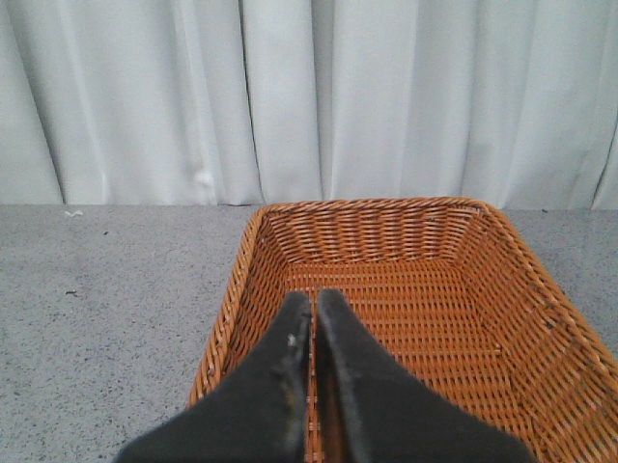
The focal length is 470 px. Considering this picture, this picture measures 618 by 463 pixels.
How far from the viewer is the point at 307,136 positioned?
59.8 cm

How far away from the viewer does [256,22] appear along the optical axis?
54.4cm

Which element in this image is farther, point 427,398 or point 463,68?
point 463,68

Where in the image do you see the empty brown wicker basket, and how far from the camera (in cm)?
(501, 318), 37.7 cm

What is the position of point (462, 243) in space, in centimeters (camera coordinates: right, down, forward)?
(15.3, 3.1, 47.8)

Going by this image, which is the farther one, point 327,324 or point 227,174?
point 227,174

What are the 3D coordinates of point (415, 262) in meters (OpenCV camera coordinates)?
(0.108, 0.051, 0.484)

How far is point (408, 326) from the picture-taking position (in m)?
0.40

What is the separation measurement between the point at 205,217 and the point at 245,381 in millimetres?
573

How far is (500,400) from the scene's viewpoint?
1.066ft

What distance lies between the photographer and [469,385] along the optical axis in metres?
0.34

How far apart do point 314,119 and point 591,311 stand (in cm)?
35.6

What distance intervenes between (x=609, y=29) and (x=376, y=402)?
1.939ft

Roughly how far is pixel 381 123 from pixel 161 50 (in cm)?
27.9

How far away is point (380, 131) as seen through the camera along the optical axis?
0.59 meters

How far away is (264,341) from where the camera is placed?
0.09 metres

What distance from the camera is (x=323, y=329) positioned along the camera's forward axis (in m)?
0.09

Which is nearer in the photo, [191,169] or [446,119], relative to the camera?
[446,119]
